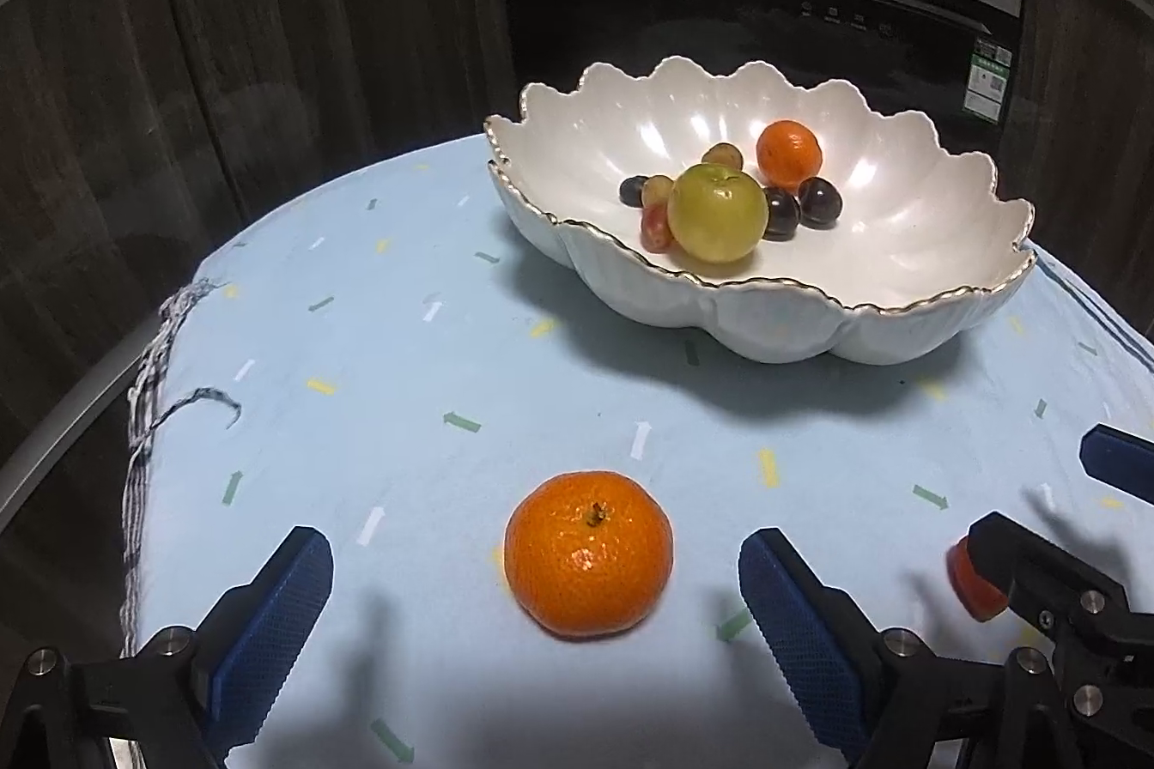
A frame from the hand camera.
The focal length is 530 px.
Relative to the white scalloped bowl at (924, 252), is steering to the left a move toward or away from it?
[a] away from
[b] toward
[a] away from
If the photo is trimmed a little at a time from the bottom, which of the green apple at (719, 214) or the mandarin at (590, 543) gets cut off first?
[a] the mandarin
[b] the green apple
[a] the mandarin
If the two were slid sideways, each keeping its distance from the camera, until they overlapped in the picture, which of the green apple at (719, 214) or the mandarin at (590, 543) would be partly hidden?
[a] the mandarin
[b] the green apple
[b] the green apple
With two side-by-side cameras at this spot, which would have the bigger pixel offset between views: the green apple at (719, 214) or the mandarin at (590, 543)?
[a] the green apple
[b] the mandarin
[b] the mandarin
